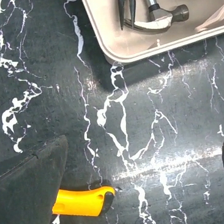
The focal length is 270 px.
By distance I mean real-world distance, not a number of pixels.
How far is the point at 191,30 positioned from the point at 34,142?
0.24 metres

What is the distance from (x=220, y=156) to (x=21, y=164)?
0.985ft

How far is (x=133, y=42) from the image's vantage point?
33.2 centimetres

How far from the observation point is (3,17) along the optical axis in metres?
0.33

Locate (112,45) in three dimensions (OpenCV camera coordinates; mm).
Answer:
(2, -82, 330)

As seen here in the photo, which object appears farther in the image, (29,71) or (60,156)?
(29,71)

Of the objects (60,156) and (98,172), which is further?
(98,172)

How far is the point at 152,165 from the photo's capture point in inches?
13.15

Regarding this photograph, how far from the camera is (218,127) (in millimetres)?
342

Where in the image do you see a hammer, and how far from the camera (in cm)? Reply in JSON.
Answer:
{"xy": [156, 14], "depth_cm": 31.8}

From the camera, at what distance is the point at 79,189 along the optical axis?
12.87 inches

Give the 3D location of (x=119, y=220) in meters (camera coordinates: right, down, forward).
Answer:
(0.010, 0.135, 0.329)

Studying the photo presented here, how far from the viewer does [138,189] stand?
0.33m

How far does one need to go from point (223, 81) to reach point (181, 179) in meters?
0.14

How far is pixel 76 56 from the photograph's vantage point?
33.2 centimetres

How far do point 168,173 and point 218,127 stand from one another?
0.302ft

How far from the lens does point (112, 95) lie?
33.3 cm
